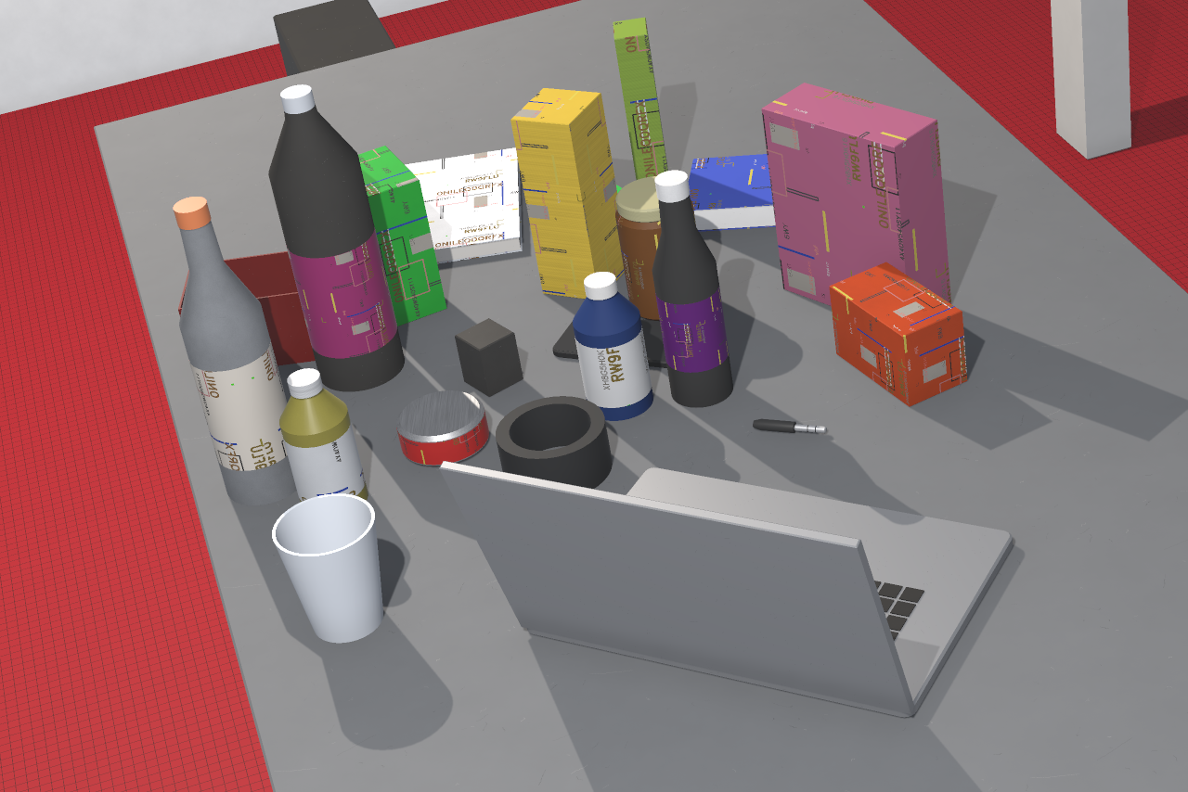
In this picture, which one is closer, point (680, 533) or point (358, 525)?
point (680, 533)

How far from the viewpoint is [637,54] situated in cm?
245.4

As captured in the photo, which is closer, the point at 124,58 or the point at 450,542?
the point at 450,542

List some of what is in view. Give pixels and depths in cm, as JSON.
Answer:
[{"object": "box", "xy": [854, 191], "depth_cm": 221.5}, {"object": "book", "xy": [472, 204], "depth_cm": 258.3}]

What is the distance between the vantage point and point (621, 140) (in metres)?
2.701

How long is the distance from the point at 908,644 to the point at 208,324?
2.254 ft

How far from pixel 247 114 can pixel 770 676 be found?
4.438 ft

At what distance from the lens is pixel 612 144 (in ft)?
8.848

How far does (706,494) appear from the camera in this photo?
81.26 inches

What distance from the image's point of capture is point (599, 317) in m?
2.157

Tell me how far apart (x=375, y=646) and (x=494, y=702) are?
0.139m

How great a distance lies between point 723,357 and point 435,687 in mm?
465

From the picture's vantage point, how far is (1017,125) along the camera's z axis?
4612mm

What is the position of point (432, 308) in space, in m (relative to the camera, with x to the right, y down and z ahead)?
(-0.169, -0.091, 2.425)

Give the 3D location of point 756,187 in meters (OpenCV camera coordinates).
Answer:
(0.175, -0.224, 2.498)

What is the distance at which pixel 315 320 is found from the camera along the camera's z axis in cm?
228.8

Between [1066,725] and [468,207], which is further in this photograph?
[468,207]

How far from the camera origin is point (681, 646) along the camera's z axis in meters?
1.859
